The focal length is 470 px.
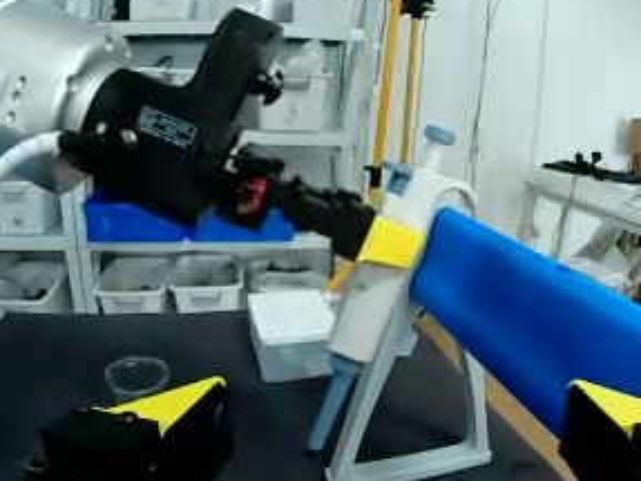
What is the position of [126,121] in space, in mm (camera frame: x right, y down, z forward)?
(-99, -57, 217)

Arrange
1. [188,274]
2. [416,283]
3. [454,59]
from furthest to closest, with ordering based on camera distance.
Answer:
[454,59] → [188,274] → [416,283]

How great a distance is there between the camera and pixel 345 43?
2.077m

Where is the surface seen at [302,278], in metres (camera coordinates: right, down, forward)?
(-0.083, 0.172, 2.156)

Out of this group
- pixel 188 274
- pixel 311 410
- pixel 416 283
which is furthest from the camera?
pixel 188 274

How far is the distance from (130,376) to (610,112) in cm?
327.0

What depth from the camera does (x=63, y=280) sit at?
6.228 feet

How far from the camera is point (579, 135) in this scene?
2.682 m

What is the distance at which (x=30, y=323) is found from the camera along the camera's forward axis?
65.9 cm

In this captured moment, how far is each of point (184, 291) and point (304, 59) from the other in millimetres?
1024

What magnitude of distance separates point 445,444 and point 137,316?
509mm

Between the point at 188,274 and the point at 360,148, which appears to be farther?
the point at 188,274

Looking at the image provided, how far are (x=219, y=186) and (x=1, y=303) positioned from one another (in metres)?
1.901

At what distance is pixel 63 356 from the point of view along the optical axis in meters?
0.583

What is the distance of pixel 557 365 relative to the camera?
0.187 m

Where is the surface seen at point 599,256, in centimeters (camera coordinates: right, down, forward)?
(182.8, 11.8, 272.0)

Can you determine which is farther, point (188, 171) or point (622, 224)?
point (622, 224)

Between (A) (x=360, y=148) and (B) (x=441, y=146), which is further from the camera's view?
(A) (x=360, y=148)

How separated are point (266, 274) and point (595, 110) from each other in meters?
2.336

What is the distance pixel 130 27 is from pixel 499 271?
68.31 inches

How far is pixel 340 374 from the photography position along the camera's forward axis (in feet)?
0.963

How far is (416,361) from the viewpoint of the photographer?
611mm

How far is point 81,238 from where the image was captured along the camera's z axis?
1760 mm
